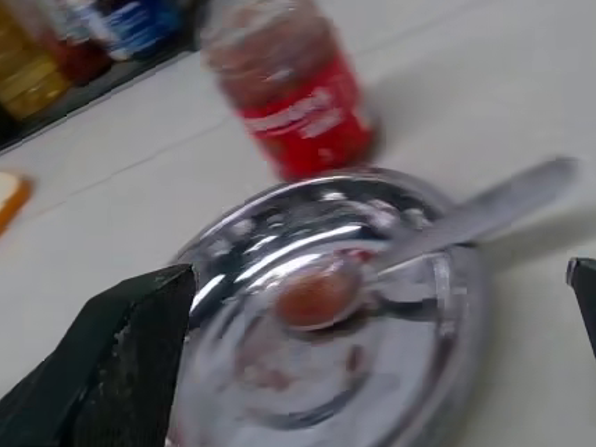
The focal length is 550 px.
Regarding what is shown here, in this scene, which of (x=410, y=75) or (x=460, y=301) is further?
(x=410, y=75)

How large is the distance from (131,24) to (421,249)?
1.259 feet

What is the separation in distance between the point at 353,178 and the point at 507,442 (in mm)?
115

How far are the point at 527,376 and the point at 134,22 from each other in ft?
1.423

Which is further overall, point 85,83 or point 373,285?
point 85,83

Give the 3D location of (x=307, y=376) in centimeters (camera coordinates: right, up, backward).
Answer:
(0.4, -5.4, -19.3)

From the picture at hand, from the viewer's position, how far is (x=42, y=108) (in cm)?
56.5

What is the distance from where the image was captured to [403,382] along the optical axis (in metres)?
0.166

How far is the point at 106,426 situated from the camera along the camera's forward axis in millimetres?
66

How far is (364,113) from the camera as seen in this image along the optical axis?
256 mm

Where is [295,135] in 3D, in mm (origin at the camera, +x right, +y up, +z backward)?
(-1, 39, -242)

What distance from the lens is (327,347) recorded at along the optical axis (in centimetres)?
19.7

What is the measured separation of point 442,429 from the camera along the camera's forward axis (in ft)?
0.466

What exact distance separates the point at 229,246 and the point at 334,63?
0.300ft

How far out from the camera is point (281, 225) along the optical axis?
0.786 feet

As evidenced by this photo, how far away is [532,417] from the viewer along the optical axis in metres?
0.140

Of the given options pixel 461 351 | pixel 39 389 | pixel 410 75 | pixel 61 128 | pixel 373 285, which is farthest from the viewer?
pixel 61 128

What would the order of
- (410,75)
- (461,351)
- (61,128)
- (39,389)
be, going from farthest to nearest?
(61,128) → (410,75) → (461,351) → (39,389)

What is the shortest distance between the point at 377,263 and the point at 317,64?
0.090 m

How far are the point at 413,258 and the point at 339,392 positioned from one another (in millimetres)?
51

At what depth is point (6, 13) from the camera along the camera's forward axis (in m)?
0.514

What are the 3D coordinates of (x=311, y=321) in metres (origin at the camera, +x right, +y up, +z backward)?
(0.005, -0.036, -0.205)

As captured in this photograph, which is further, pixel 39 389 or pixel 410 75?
pixel 410 75
